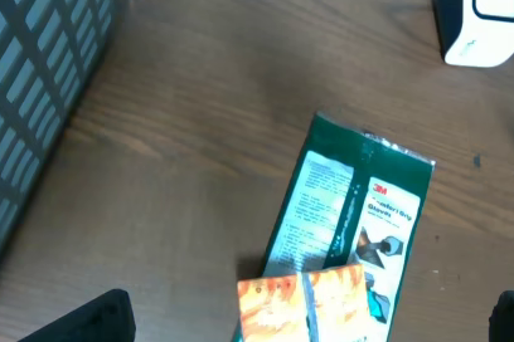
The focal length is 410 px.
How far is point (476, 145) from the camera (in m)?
0.482
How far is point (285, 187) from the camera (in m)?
0.407
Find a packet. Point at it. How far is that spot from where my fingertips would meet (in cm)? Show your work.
Where the fingertips would meet: pixel (305, 314), depth ≈ 9.5 cm
Packet: pixel (271, 296), depth ≈ 33.7 cm
Ahead = object depth - fingertip depth = 33.7 - 9.5 = 24.2 cm
Right of the fingertips ≈ -3.1 cm
Down from the fingertips ≈ 7.1 cm
Distance = sqrt(ahead^2 + right^2 + down^2) = sqrt(24.2^2 + (-3.1)^2 + 7.1^2) = 25.4 cm
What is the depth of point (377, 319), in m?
0.382
